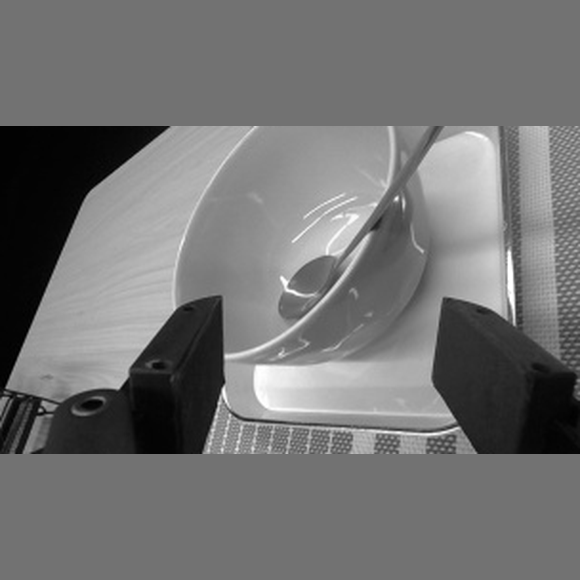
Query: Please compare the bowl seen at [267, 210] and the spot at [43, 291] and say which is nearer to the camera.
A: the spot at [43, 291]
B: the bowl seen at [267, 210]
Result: B
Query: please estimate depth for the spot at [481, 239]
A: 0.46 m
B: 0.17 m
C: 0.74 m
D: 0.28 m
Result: B
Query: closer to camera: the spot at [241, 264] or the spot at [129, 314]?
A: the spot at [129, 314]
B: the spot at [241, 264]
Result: B
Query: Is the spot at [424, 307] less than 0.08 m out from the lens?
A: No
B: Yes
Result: A
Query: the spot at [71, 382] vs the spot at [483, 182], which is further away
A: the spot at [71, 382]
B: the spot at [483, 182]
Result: A
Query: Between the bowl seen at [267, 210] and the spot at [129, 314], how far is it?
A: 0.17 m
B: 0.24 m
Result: B
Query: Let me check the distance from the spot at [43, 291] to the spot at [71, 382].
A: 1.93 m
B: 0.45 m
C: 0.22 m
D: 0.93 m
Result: D
